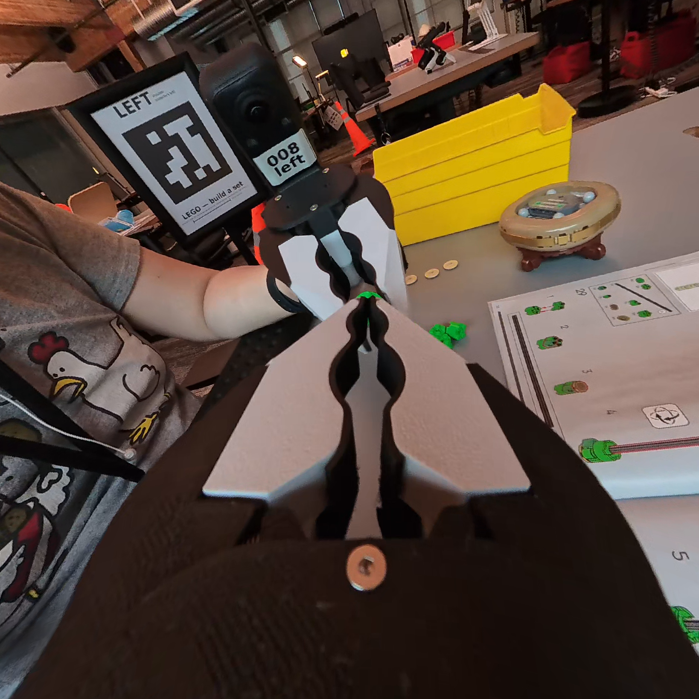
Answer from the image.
Report the depth value at the point at (186, 516). (Unit: centimeters)

roughly 6.5 cm

Report the depth value at the point at (265, 59). (Unit: centimeters)

roughly 17.8 cm

Report the depth value at the yellow bin at pixel (473, 176). (Unit: centimeters)

roughly 39.4 cm

Report the depth value at the point at (278, 107). (Unit: centimeters)

roughly 20.2 cm

Report the depth value at the point at (264, 126). (Unit: centimeters)

roughly 20.9 cm

Report the depth value at the point at (681, 90). (Unit: centimeters)

roughly 205.7 cm

